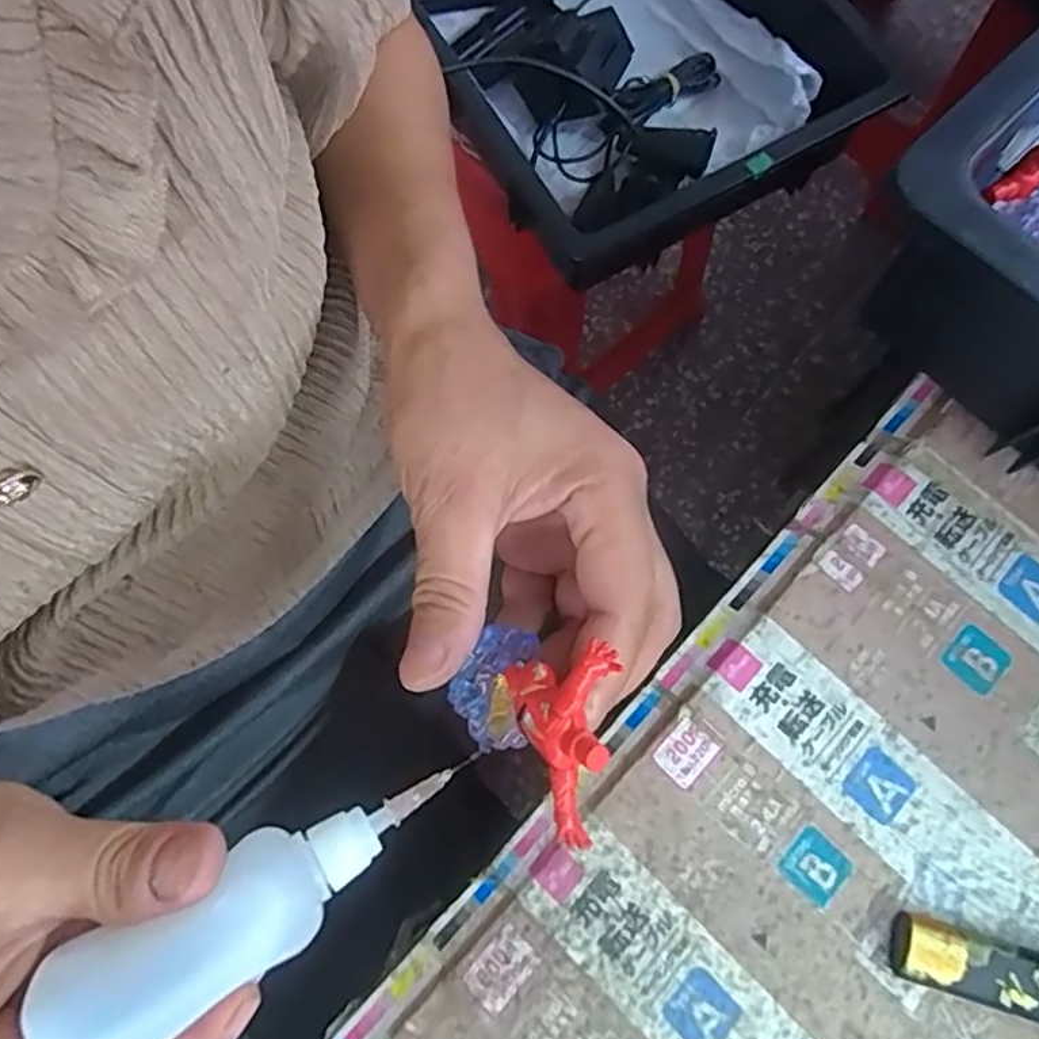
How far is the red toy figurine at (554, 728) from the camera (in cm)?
21.5
